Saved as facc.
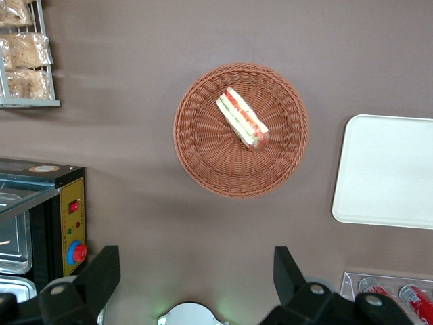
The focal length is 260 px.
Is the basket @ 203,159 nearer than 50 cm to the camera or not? No.
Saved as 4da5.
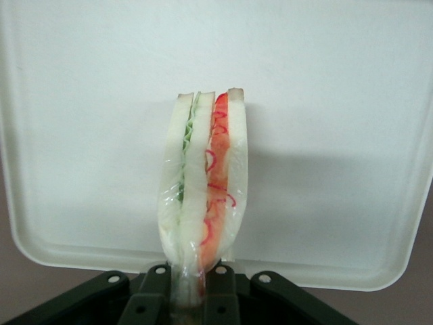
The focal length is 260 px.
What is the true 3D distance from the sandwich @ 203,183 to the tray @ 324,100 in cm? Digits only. 14.7
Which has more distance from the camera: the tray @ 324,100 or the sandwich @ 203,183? tray
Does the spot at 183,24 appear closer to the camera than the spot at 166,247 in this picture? No.
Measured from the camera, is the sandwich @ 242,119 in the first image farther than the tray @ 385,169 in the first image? No.
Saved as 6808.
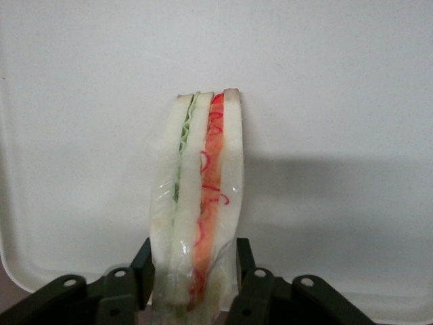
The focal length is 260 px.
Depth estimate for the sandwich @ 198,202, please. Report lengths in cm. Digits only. 14.4
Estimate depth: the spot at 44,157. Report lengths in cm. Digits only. 21.6
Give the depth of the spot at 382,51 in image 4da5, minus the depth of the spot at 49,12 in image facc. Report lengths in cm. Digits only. -37.3
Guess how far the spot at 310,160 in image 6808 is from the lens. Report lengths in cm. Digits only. 19.8
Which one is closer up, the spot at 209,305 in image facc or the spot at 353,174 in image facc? spot at 353,174 in image facc
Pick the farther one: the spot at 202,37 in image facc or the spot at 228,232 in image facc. spot at 228,232 in image facc
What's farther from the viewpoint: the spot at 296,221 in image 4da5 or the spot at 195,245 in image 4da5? spot at 296,221 in image 4da5
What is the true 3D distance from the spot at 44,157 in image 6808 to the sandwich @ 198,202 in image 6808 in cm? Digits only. 15.4
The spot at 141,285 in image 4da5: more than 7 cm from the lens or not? Yes.
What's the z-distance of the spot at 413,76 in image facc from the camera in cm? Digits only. 57.9
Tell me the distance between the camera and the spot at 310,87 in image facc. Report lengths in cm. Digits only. 59.5
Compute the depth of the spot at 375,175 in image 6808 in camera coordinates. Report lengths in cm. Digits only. 19.7
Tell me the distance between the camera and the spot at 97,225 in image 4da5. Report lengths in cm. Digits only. 26.0
